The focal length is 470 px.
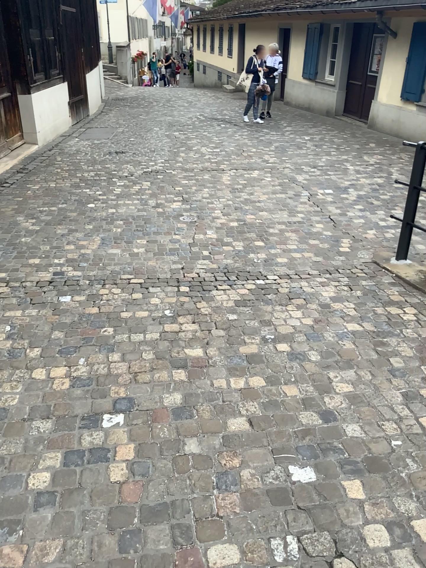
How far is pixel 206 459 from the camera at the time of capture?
6.29 feet

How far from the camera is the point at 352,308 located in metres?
3.20

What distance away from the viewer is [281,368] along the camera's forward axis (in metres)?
2.53

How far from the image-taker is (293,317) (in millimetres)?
3057

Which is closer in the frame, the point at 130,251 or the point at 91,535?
the point at 91,535

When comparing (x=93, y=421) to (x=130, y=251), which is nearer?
(x=93, y=421)

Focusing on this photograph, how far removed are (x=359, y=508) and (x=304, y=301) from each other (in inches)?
67.3

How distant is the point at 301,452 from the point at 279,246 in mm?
2525

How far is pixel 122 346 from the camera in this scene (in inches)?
106

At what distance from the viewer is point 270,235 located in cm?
449

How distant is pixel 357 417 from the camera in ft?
7.10

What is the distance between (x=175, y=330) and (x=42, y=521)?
139 centimetres

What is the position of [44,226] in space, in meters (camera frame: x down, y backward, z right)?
(-0.50, -4.57, -1.62)

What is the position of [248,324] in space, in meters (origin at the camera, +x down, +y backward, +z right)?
(0.29, -2.96, 0.23)

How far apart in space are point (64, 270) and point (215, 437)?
2125 millimetres

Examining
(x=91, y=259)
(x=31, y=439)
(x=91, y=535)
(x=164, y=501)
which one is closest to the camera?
(x=91, y=535)

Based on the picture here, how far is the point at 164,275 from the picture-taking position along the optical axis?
143 inches

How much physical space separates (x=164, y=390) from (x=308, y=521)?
939mm

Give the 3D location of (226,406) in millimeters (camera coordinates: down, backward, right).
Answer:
(606, -2232, 67)

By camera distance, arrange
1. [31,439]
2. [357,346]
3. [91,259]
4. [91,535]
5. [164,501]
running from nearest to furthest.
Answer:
[91,535]
[164,501]
[31,439]
[357,346]
[91,259]

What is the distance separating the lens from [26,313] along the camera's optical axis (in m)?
3.03

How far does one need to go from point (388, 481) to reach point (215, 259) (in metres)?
2.42

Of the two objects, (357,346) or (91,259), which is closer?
(357,346)
